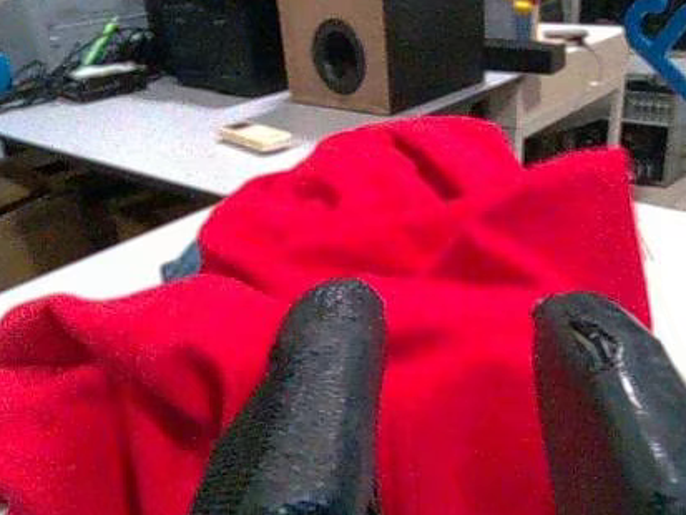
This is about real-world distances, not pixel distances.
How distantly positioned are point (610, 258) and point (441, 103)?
35.08 inches

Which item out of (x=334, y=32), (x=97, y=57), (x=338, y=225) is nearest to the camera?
(x=338, y=225)

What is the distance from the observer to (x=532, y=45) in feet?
3.821

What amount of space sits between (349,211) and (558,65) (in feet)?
3.337

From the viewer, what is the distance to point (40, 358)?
24.1 centimetres

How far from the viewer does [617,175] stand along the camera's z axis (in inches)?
7.68

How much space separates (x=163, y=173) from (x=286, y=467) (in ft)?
2.804

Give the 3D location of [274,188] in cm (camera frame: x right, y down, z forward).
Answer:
(-3.2, -3.3, 32.8)

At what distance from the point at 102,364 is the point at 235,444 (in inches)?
6.11

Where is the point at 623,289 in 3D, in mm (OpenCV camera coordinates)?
(85, 10, 197)

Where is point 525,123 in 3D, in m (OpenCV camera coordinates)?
(0.346, -0.251, 1.246)

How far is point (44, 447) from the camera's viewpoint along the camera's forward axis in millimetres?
201

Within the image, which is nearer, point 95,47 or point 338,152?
point 338,152

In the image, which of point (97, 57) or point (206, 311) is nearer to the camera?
point (206, 311)

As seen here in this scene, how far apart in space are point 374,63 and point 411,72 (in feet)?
0.197

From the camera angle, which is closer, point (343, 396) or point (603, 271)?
point (343, 396)

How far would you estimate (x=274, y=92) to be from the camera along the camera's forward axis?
1.200m

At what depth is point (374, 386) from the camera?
3.03 inches

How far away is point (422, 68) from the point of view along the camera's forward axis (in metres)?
1.030

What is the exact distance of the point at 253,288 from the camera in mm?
248

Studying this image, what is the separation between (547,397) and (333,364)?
0.104 ft

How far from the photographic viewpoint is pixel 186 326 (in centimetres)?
20.4

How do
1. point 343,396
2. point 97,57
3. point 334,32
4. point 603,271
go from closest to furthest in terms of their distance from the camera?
point 343,396 < point 603,271 < point 334,32 < point 97,57
